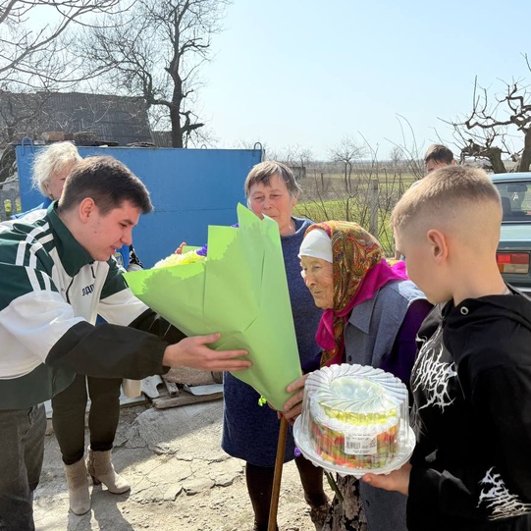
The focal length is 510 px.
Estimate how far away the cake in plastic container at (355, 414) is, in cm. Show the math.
Endpoints: (293, 431), (414, 432)
Real size ≈ 31.4 cm
Size in pixels = √((414 - 293)² + (432 - 431)²) = 121 px
Depth = focal length × real size / size in pixels = 510 × 31.4 / 121 = 132.3 cm
